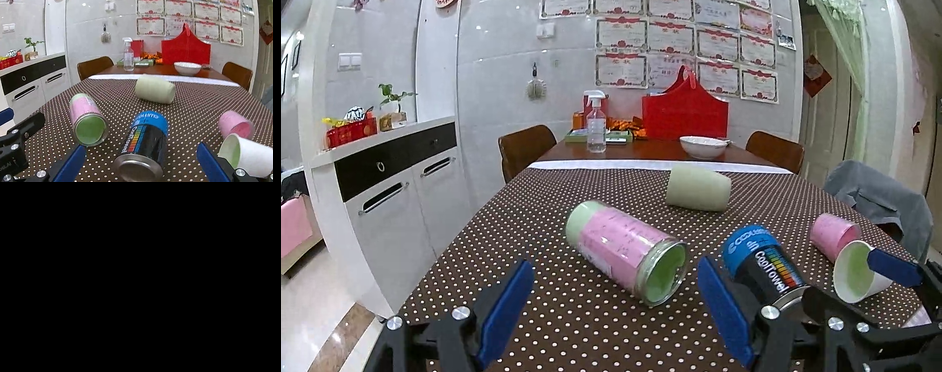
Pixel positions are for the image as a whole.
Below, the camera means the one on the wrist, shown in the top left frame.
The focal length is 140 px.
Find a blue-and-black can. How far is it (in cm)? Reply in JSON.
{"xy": [146, 146], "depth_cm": 16.1}
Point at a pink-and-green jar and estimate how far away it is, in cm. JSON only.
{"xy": [88, 121], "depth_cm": 23.2}
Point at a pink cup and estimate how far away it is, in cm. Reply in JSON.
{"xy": [234, 124], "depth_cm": 20.7}
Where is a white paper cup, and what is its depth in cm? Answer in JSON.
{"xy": [248, 157], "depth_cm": 12.9}
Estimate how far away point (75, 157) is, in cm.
8.9
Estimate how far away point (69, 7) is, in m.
1.138
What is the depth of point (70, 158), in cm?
8.2
